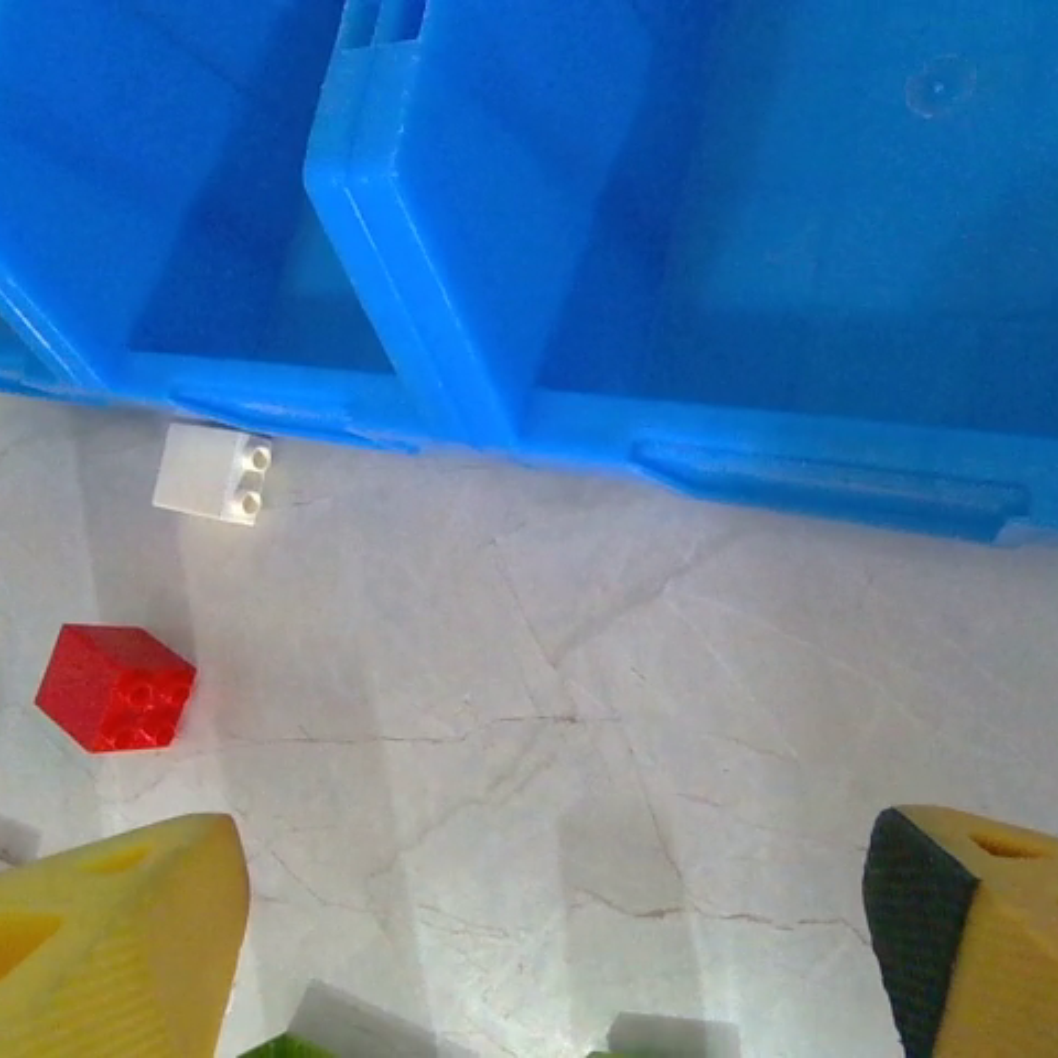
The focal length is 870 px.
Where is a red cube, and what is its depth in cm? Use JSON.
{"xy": [115, 688], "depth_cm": 28.9}
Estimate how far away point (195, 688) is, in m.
0.313
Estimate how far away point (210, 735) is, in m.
0.306
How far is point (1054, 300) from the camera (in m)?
0.195
